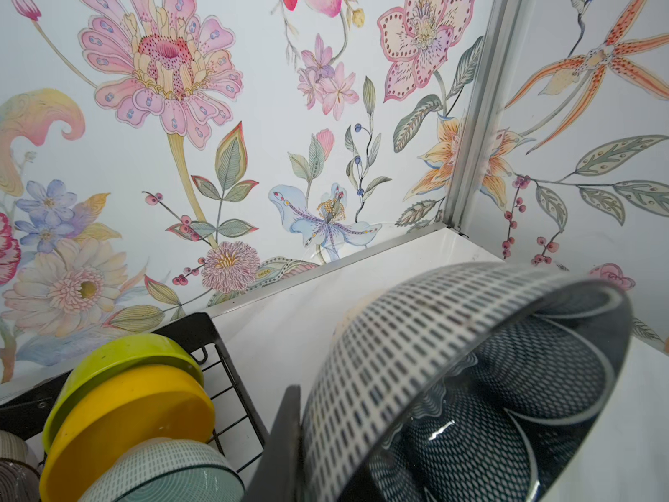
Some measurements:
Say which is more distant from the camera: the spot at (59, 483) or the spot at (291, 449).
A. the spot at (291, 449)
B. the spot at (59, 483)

B. the spot at (59, 483)

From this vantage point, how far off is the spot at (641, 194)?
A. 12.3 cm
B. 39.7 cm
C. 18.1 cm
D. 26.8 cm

B. 39.7 cm

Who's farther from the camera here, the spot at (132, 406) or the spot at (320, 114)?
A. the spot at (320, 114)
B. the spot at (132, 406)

A. the spot at (320, 114)

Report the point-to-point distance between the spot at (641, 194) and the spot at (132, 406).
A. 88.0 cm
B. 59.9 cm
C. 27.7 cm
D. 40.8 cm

B. 59.9 cm

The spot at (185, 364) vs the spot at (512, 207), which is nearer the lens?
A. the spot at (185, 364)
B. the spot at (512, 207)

A. the spot at (185, 364)

